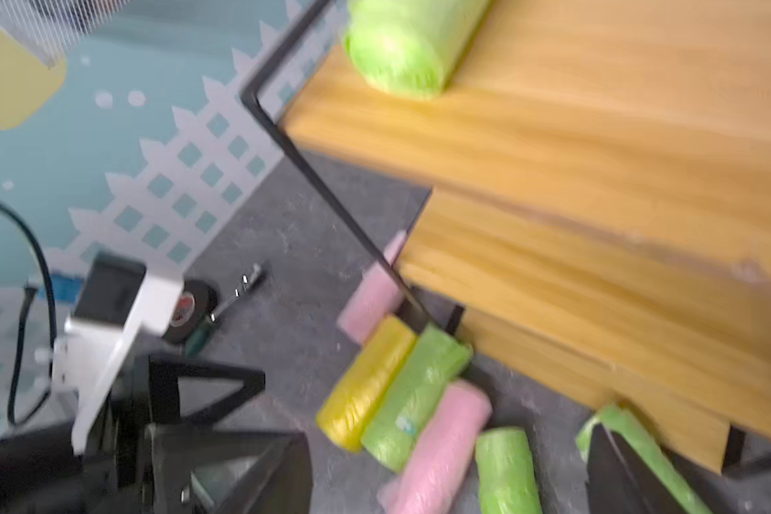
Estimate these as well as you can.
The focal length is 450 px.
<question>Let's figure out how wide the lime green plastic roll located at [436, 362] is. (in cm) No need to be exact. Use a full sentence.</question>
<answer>The lime green plastic roll located at [436, 362] measures 5 cm across.</answer>
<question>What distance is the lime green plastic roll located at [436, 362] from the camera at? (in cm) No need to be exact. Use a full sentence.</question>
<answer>The lime green plastic roll located at [436, 362] has a depth from the camera of 47 cm.</answer>
